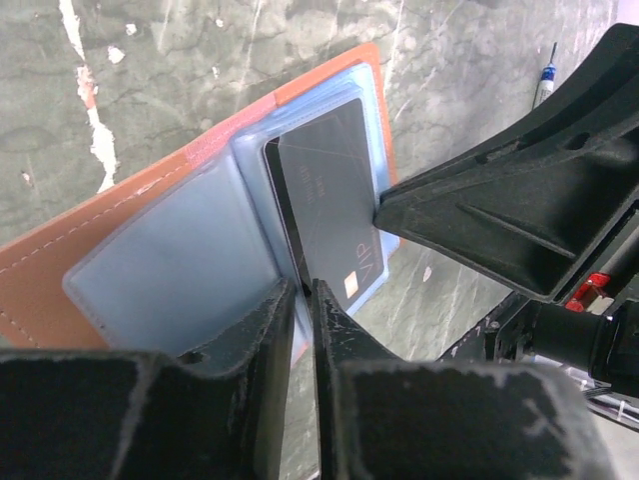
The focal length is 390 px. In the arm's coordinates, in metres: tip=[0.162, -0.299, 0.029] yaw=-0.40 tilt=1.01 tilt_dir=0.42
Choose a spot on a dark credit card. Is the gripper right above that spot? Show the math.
Dark credit card: pixel (318, 162)
Spot straight below the gripper: (310, 288)
Gap right in the image ≈ 0.002 m
Gap up in the image ≈ 0.049 m
Image right, in the arm's axes = (cos(yaw), sin(yaw)) = (cos(-0.40), sin(-0.40)) = (0.921, -0.389)
Image up, in the arm's axes = (-sin(yaw), cos(yaw)) = (0.389, 0.921)
Move = gap right * image right + gap up * image up = 0.002 * (0.921, -0.389) + 0.049 * (0.389, 0.921) = (0.021, 0.044) m
New position = tip + move = (0.162, -0.299) + (0.021, 0.044) = (0.183, -0.255) m
Length of the move = sqrt(0.021^2 + 0.044^2) = 0.049 m
Lined up (within 0.02 m)? 0.049 >= 0.02, so no
